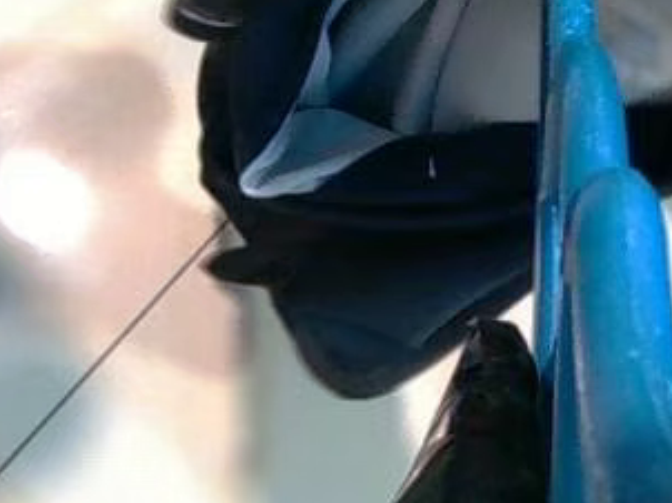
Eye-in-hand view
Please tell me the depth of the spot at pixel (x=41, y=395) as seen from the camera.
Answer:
That's 0.727 meters.
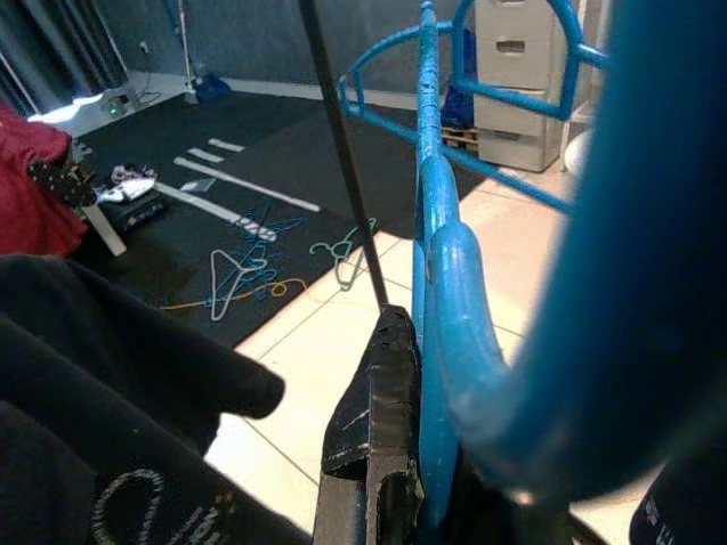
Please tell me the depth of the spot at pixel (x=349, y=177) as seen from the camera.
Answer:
That's 0.546 meters.
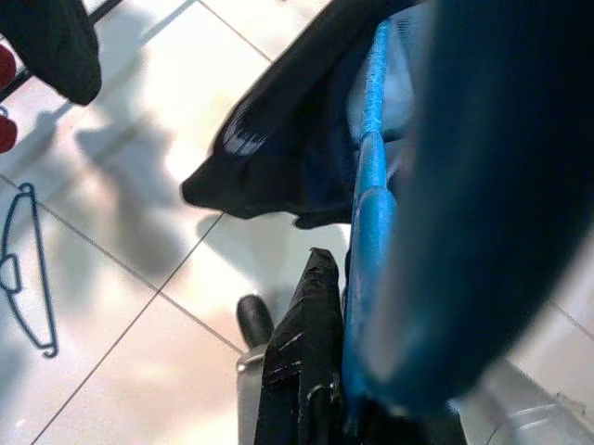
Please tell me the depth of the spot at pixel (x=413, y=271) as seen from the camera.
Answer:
That's 0.067 meters.
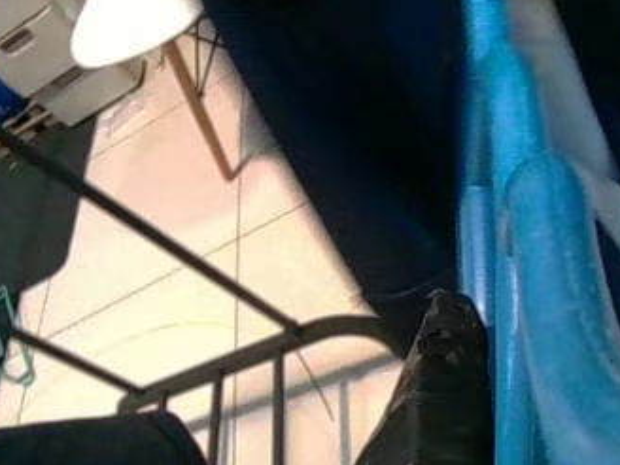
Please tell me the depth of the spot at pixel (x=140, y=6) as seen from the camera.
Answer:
That's 1.139 meters.
